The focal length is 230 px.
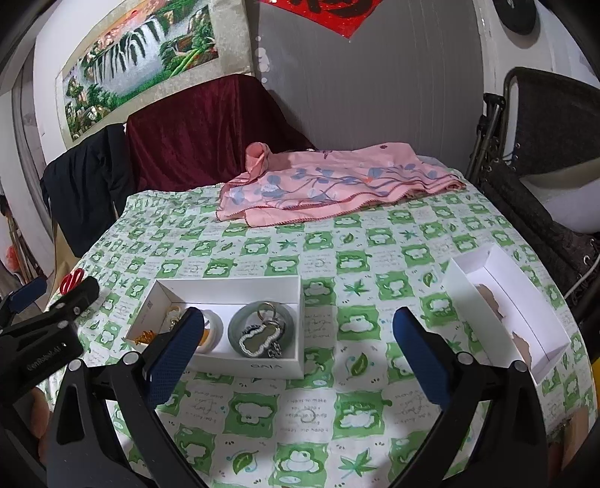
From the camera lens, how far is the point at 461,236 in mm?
305

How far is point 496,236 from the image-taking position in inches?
11.30

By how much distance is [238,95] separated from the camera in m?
0.447

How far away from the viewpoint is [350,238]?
338 millimetres

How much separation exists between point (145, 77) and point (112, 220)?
0.577 m

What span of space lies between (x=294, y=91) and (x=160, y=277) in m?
0.642

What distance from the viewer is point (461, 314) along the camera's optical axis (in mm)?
206

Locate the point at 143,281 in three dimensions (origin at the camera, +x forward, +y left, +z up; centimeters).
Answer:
(31.3, 25.3, -5.8)

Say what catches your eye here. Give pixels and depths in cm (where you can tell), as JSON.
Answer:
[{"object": "pearl-edged pendant", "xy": [259, 344], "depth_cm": 20.2}, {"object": "folded pink floral cloth", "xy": [330, 184], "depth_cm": 43.9}, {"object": "grey-green bangle", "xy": [234, 325]}, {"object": "white box", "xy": [259, 366], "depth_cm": 17.0}]

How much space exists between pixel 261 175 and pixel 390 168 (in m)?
0.316

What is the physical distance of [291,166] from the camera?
0.620 meters

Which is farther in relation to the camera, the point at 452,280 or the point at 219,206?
the point at 219,206

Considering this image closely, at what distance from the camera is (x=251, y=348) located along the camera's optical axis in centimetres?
19.9

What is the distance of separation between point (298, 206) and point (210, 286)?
0.690ft

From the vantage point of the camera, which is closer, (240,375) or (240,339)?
(240,375)

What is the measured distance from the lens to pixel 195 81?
1.829ft

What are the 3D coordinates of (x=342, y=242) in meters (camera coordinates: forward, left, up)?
(0.333, -0.065, 0.006)

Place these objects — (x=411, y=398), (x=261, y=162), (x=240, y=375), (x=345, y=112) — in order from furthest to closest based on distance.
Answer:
(x=345, y=112), (x=261, y=162), (x=240, y=375), (x=411, y=398)
